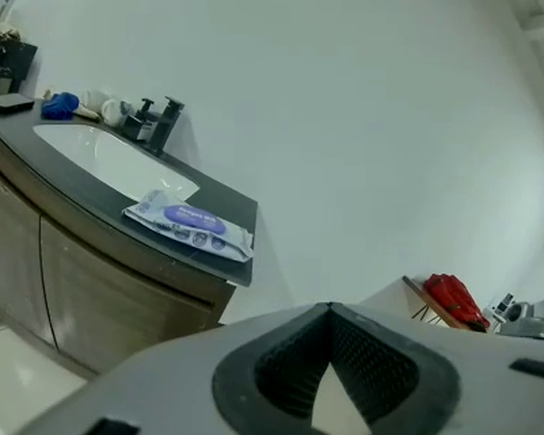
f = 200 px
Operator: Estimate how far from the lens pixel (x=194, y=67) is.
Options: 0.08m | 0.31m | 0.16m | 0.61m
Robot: 0.61m
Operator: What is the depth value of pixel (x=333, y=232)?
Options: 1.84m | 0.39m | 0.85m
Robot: 0.85m
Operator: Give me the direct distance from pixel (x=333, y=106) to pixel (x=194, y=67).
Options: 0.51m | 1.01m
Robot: 0.51m
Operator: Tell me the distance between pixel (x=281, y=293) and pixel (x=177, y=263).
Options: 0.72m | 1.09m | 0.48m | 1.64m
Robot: 0.72m
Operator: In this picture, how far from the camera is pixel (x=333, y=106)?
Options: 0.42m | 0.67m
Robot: 0.67m
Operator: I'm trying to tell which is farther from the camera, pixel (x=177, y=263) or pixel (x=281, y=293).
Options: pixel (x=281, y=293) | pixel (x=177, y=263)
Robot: pixel (x=281, y=293)
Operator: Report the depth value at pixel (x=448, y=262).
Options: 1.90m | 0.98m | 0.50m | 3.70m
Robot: 0.98m
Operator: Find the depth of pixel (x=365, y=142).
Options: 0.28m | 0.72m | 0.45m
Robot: 0.72m
